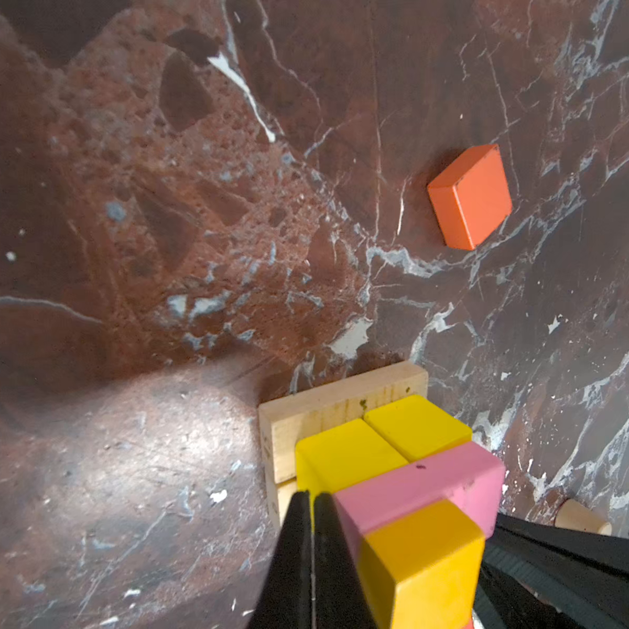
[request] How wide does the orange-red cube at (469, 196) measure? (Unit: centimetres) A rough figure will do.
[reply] 3 cm
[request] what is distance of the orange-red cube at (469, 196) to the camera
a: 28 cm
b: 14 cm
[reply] b
